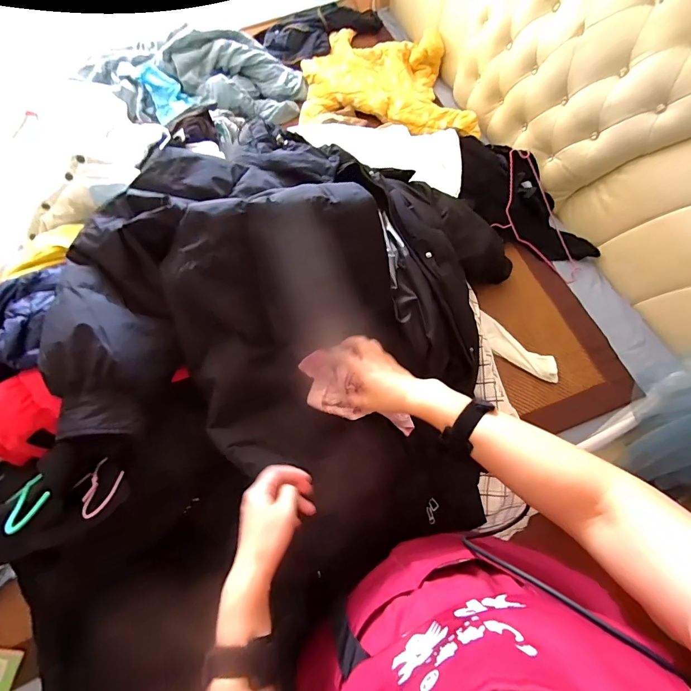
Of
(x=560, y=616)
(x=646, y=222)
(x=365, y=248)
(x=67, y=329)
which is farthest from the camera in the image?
(x=646, y=222)

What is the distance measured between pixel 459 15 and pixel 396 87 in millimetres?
247

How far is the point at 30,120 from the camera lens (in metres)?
0.838

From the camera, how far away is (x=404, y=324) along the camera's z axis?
24.66 inches

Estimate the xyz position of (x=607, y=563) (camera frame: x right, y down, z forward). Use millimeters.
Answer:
(209, 174, 292)

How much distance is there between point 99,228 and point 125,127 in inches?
24.19

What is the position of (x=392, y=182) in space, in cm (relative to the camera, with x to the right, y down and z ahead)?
(9.1, -31.5, 70.8)

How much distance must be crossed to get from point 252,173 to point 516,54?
85.8cm

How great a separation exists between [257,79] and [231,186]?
90.1 centimetres

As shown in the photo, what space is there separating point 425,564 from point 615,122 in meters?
1.030

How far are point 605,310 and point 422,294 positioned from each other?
65.5 cm

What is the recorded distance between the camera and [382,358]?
495 mm

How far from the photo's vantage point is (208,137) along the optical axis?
104.8 cm

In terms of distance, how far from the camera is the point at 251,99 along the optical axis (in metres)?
1.179

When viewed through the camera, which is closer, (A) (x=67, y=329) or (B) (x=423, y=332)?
(A) (x=67, y=329)

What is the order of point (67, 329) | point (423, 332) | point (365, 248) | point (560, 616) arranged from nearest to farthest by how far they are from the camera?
point (560, 616) < point (67, 329) < point (365, 248) < point (423, 332)

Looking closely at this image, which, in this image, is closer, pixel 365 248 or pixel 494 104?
pixel 365 248

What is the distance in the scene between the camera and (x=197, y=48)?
112.9cm

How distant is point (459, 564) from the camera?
14.66 inches

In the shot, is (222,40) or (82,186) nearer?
(82,186)

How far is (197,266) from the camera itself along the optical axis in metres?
0.489

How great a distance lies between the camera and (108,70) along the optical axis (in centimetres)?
115.2

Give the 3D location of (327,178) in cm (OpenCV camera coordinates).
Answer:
(-3.3, -30.9, 68.0)
